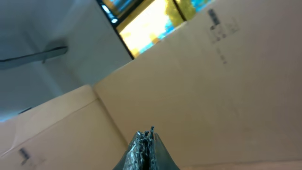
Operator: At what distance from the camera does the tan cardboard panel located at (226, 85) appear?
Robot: 26.8 inches.
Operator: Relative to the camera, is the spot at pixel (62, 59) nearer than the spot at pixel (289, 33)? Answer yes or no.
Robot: No.
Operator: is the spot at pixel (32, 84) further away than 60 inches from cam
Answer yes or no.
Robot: Yes.
